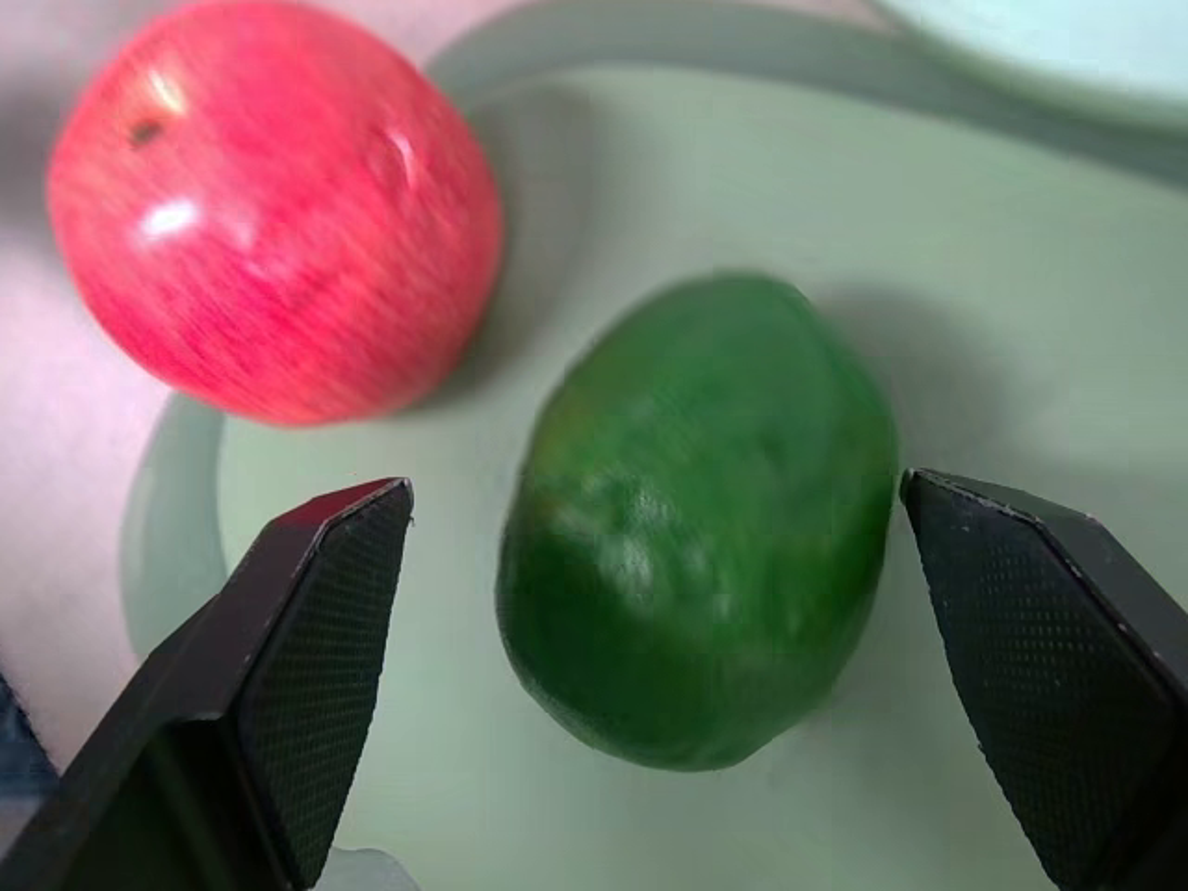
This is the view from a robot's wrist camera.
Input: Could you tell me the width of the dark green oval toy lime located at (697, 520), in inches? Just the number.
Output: 1.9
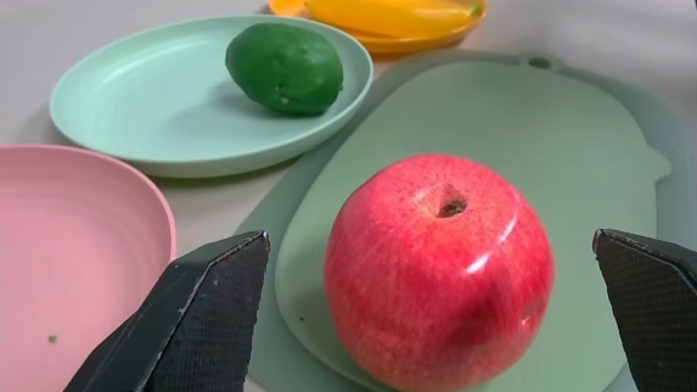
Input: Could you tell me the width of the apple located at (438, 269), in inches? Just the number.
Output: 2.9
